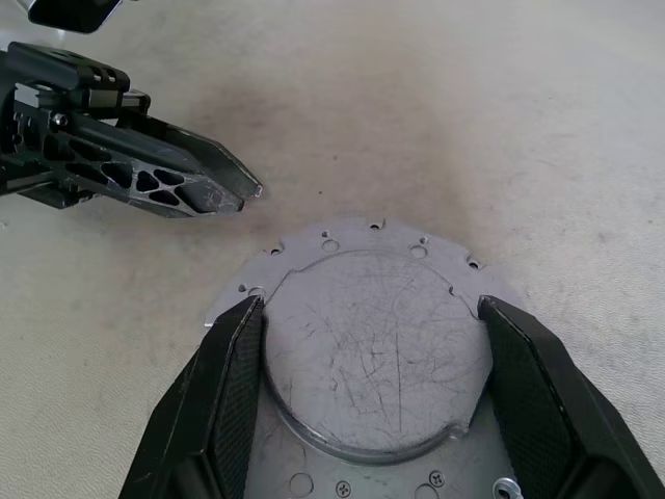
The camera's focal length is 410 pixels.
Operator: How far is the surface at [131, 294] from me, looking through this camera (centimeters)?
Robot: Looks like 16.6 cm.
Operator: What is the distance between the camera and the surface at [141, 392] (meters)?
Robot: Roughly 0.139 m.
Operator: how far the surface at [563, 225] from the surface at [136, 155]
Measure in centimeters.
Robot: About 16.2 cm apart.
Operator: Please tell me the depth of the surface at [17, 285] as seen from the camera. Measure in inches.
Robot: Its depth is about 7.0 in.
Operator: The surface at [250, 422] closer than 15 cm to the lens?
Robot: Yes
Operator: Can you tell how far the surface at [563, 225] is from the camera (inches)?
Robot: The depth is 6.4 in.
